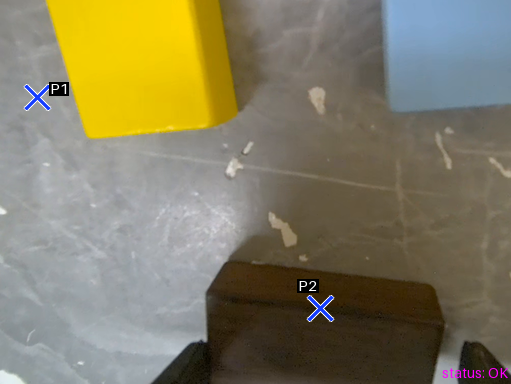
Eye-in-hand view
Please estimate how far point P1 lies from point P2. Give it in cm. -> 9.0
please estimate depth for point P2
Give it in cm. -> 8.6
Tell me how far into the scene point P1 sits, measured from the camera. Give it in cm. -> 10.3
